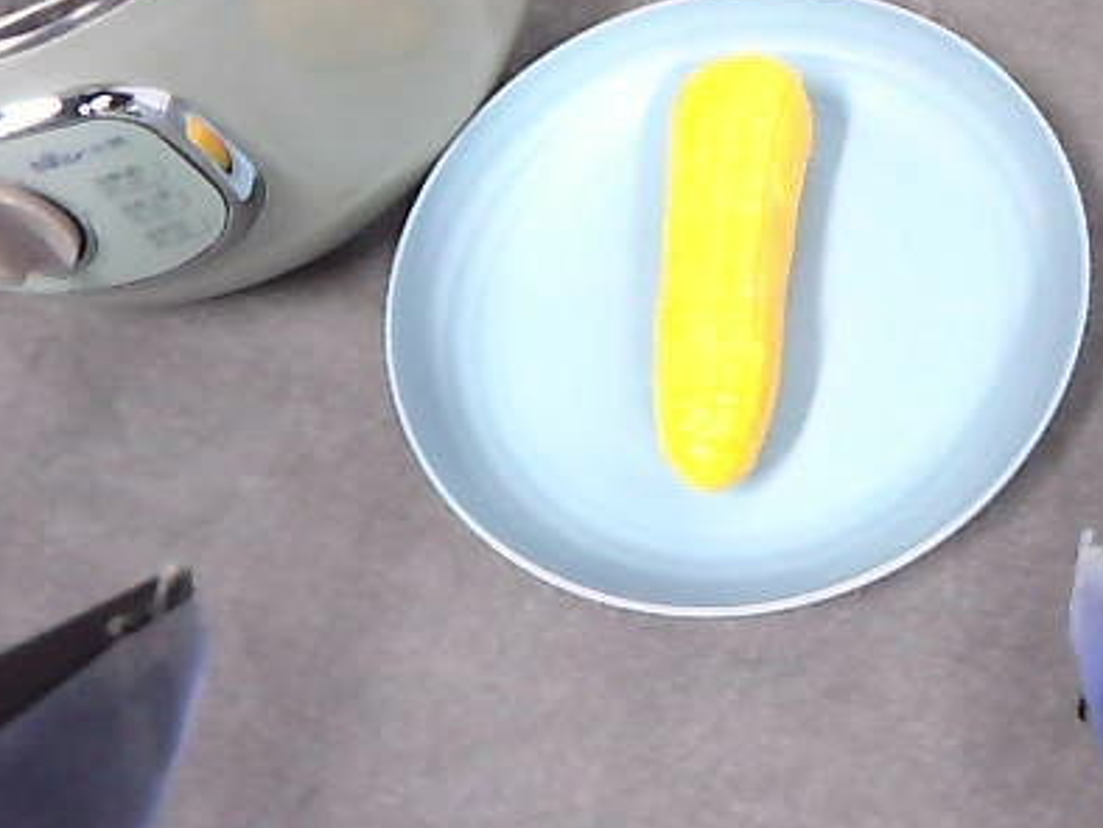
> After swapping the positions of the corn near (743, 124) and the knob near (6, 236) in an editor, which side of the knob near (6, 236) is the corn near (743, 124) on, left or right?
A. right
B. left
B.
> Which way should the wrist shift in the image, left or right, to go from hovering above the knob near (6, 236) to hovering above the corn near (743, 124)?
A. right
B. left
A.
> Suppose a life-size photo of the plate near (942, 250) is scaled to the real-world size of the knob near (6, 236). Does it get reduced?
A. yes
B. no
A.
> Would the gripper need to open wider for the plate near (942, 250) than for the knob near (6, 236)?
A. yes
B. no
A.
